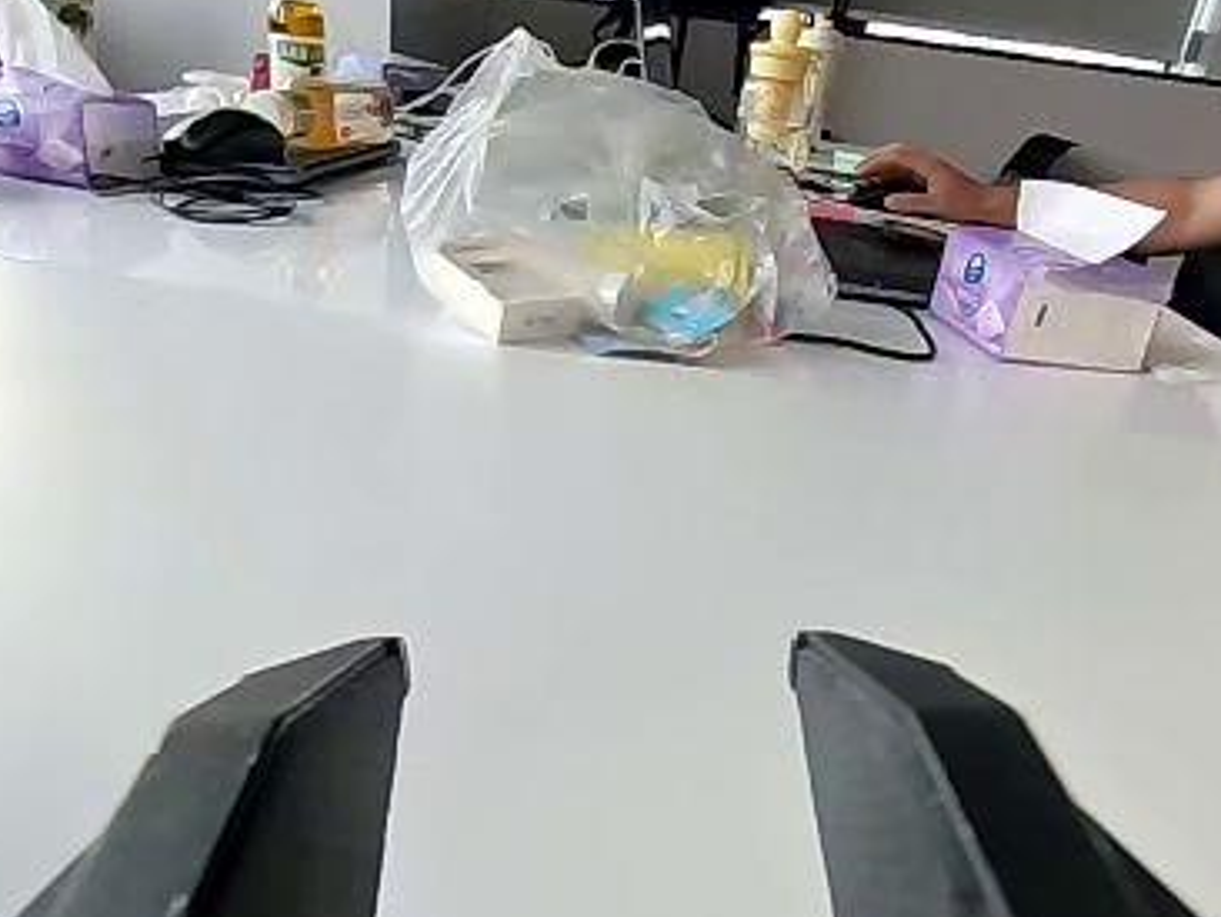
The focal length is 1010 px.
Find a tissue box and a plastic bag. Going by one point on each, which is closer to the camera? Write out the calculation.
Tissue box: at (1022, 298), depth ≈ 65.7 cm
Plastic bag: at (592, 175), depth ≈ 58.4 cm
Compare the depths: 58.4 < 65.7
Closer to the camera: plastic bag
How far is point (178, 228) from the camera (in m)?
0.703
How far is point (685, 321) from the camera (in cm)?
58.2
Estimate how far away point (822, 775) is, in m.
0.094
